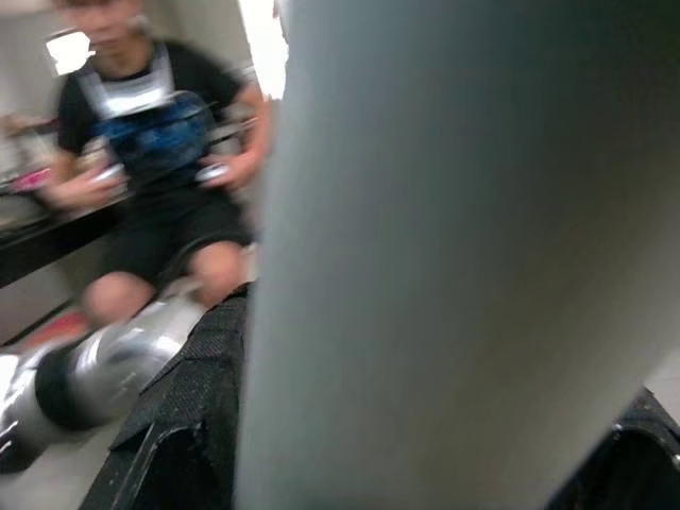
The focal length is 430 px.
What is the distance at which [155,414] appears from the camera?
61 mm

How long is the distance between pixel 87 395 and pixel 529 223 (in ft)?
1.01

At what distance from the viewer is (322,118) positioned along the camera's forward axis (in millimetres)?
40

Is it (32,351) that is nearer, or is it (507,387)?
(507,387)

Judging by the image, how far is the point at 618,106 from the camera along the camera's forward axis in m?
0.04

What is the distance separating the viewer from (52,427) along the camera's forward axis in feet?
0.92

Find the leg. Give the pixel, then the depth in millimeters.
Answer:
(457, 266), 41 millimeters

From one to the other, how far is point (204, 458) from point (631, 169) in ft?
0.20

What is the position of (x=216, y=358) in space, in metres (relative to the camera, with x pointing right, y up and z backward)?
(-0.019, -0.017, -0.068)

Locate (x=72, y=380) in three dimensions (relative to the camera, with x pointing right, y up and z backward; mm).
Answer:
(-169, -84, -273)

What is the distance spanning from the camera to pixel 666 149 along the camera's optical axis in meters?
0.04

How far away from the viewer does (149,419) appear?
0.200 ft

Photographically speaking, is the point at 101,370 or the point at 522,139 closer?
the point at 522,139

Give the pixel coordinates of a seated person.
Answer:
[159, 159]

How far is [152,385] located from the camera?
0.224 feet

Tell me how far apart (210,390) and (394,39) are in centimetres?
5.3

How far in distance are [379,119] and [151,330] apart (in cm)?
28.2

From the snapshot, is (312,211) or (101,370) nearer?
(312,211)

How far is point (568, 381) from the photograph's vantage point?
0.05 meters
